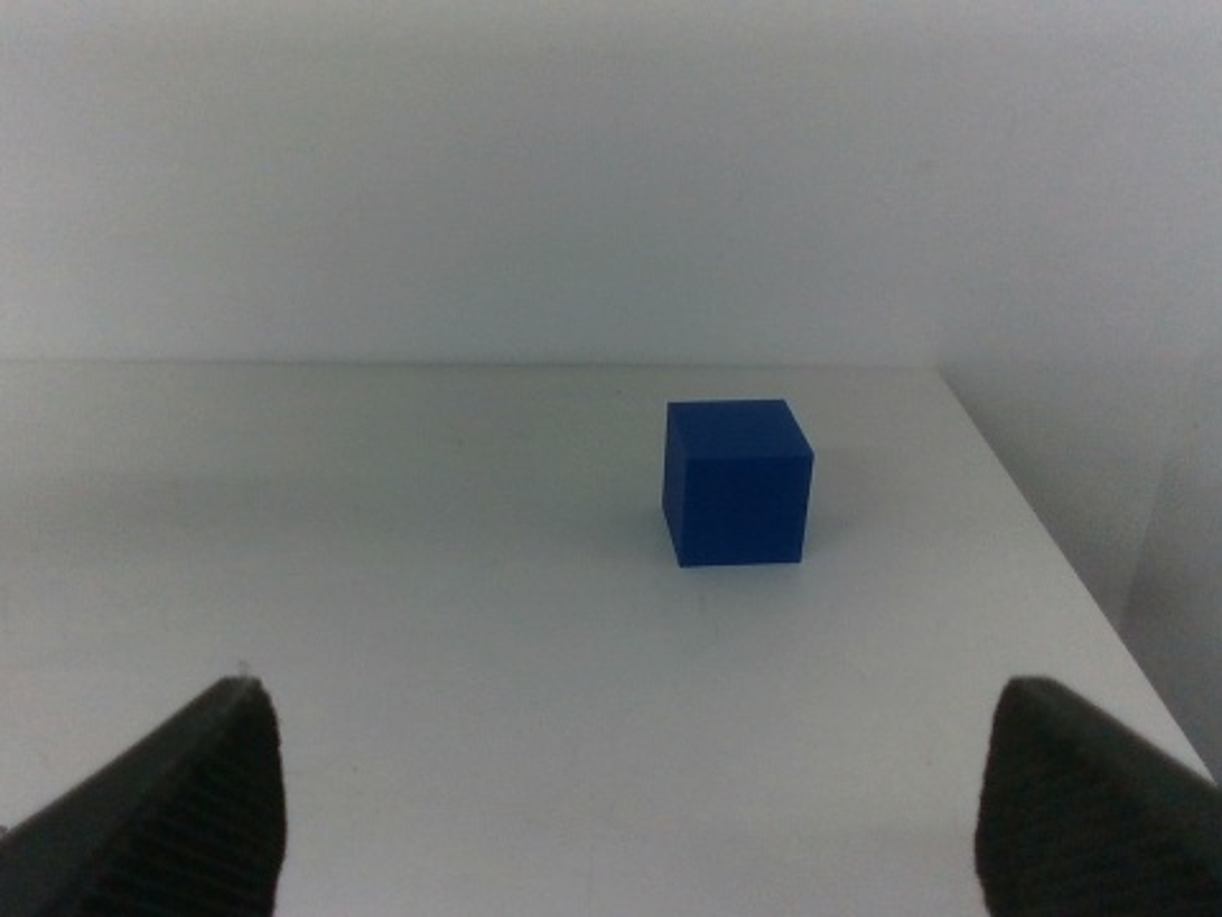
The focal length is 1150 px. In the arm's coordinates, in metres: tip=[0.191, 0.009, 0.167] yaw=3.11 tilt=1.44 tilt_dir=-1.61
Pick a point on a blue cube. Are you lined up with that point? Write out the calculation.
Blue cube: pixel (739, 480)
Going straight down, the gripper lands: below the image
Gap right in the image ≈ 0.062 m
Gap up in the image ≈ 0.306 m
Image right, in the arm's axes = (cos(yaw), sin(yaw)) = (cos(3.11), sin(3.11)) = (-1.000, 0.032)
Image up, in the arm's axes = (-sin(yaw), cos(yaw)) = (-0.032, -1.000)
Move = gap right × image right + gap up × image up = 0.062 × (-1.000, 0.032) + 0.306 × (-0.032, -1.000) = (-0.072, -0.304) m
New position = tip + move = (0.191, 0.009) + (-0.072, -0.304) = (0.119, -0.295) m
Distance to move = √((-0.072)² + (-0.304)²) = 0.312 m
Lined up (within 0.02 m)? 0.312 ≥ 0.02, so no
